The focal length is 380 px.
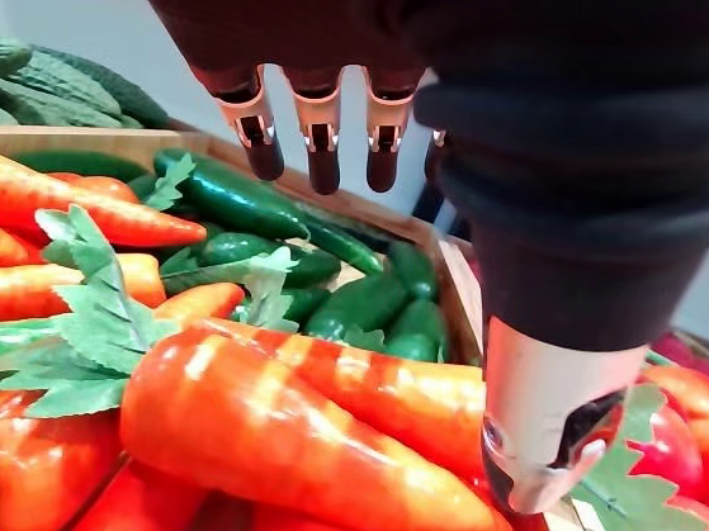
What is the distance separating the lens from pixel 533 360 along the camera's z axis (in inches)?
2.67

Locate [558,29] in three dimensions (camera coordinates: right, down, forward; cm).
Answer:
(2.4, -2.7, 4.5)

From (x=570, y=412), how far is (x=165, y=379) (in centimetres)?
9.7

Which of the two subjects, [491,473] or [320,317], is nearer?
[491,473]

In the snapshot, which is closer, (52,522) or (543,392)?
(543,392)

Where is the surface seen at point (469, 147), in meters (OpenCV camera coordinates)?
(0.018, -0.018, 0.060)

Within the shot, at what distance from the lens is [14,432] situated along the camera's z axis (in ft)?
0.33

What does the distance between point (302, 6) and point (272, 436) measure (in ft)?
0.33

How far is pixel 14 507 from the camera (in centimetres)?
9.4

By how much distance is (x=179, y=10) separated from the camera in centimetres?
8.0

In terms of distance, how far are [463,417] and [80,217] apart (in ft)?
0.47

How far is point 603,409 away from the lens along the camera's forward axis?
0.223 ft

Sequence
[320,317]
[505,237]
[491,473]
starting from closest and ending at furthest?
[505,237]
[491,473]
[320,317]

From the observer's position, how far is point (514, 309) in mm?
66

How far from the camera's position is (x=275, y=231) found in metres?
0.33

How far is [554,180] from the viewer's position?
5.3cm

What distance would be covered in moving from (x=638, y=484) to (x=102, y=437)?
0.17m
